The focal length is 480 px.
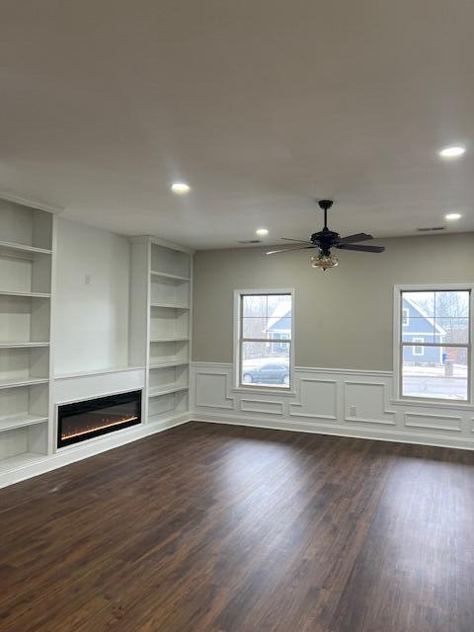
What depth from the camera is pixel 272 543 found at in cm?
331

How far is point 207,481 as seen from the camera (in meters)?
4.60

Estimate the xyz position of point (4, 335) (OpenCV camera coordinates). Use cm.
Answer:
(-234, 19, 480)

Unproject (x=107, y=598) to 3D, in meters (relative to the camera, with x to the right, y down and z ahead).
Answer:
(-0.71, 1.54, 2.61)

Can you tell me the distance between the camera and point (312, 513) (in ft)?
12.7

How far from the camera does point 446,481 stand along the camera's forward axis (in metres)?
4.69

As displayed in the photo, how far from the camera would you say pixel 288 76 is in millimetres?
2314

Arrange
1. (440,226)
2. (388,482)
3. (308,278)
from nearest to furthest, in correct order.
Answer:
1. (388,482)
2. (440,226)
3. (308,278)

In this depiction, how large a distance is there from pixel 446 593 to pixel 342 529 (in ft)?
3.11

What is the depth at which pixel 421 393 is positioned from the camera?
629 cm

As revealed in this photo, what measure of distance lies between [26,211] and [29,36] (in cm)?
329

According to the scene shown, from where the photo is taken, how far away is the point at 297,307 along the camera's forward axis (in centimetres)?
698

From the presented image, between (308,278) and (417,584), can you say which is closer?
(417,584)

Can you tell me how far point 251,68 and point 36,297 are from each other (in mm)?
3645

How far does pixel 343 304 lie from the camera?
6.70 m

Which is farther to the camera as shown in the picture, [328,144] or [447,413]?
[447,413]

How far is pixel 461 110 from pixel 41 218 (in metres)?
4.08

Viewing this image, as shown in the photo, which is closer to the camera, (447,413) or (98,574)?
(98,574)

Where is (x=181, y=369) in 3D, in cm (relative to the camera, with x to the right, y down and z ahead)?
(-89, 86, 766)

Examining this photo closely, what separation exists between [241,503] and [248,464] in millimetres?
1125

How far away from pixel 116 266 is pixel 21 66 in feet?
13.9

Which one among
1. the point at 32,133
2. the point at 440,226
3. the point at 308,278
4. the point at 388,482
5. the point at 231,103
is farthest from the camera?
the point at 308,278

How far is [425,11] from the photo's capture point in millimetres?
1821
